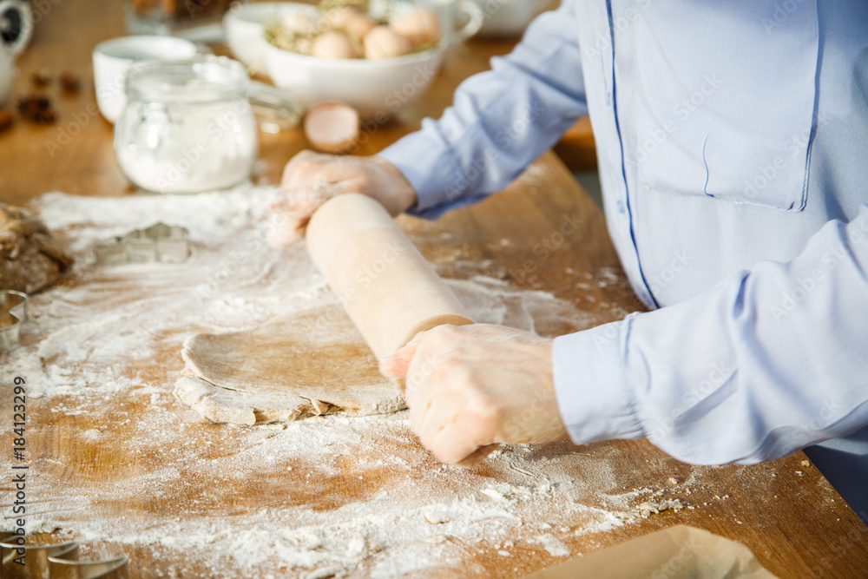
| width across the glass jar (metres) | 0.129 |
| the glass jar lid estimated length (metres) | 0.116 |
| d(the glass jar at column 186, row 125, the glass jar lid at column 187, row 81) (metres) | 0.080 |
